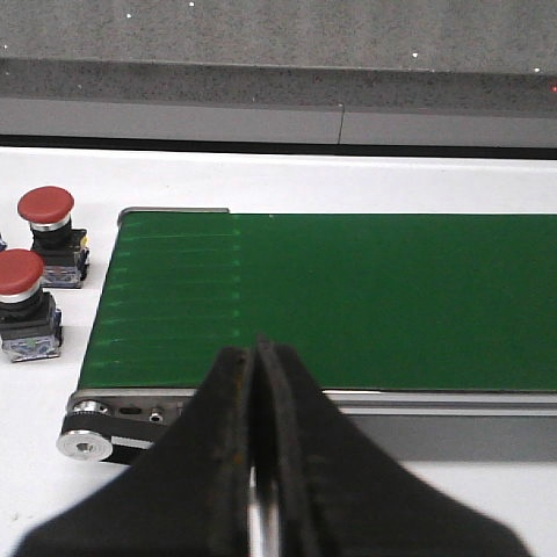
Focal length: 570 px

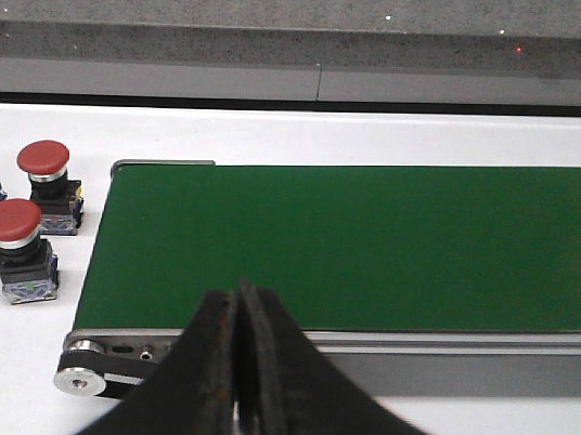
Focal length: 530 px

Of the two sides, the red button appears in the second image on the left.
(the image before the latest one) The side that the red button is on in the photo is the left.
